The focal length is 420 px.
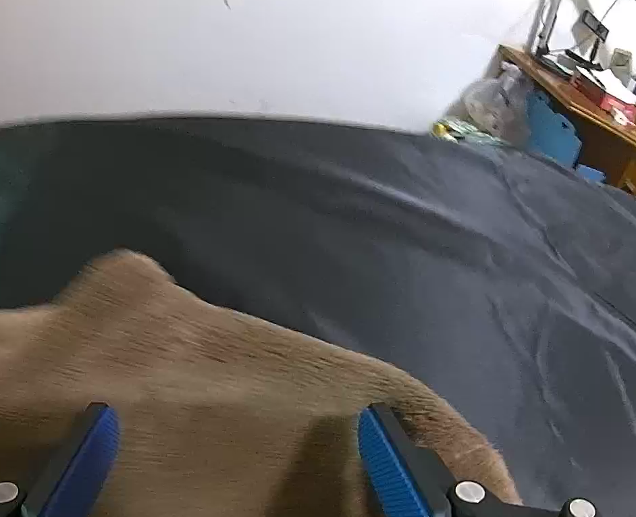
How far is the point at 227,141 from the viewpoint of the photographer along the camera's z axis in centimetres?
23.9

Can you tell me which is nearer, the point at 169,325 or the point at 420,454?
the point at 420,454

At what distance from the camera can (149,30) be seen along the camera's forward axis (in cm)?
101.9

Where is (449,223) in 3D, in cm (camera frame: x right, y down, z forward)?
(7.5, -2.0, 23.0)

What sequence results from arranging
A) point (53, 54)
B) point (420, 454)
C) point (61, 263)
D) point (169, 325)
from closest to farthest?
point (420, 454) < point (169, 325) < point (61, 263) < point (53, 54)

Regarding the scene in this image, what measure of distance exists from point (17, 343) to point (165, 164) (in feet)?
0.43

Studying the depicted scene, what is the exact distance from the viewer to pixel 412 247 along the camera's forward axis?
0.21 metres

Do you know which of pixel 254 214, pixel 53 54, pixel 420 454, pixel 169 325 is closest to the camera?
pixel 420 454

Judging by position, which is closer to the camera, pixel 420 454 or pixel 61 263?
pixel 420 454

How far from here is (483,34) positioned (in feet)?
3.64

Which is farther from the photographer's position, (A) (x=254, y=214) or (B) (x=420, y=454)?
(A) (x=254, y=214)

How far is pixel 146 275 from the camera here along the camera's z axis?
0.443 ft

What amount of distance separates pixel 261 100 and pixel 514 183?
3.610ft

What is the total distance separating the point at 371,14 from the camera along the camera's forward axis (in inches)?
41.86

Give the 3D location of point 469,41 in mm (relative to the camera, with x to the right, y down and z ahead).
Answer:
(497, -673, 1130)

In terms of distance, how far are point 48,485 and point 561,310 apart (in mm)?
241

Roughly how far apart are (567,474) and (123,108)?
4.586ft

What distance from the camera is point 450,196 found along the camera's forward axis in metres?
0.25

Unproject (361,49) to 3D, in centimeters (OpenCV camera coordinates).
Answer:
(15.1, -62.0, 114.4)

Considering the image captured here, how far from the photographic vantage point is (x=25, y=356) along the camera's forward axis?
112 mm

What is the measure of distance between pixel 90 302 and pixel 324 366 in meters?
0.08

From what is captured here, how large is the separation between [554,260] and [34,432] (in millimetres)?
276

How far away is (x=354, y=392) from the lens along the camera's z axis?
4.87 inches
